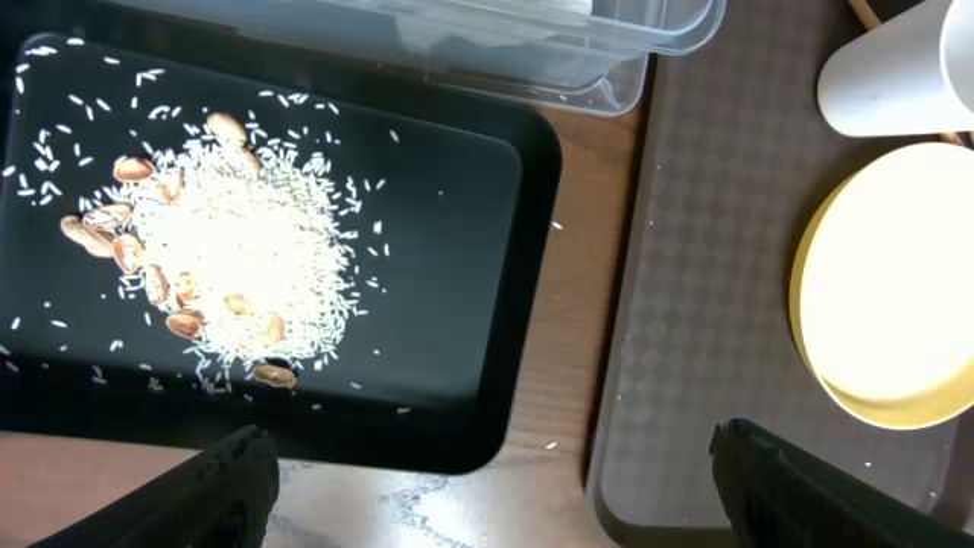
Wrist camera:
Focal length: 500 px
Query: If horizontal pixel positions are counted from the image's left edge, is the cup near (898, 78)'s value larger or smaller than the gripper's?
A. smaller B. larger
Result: B
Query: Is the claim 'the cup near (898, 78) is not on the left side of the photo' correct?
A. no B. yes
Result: B
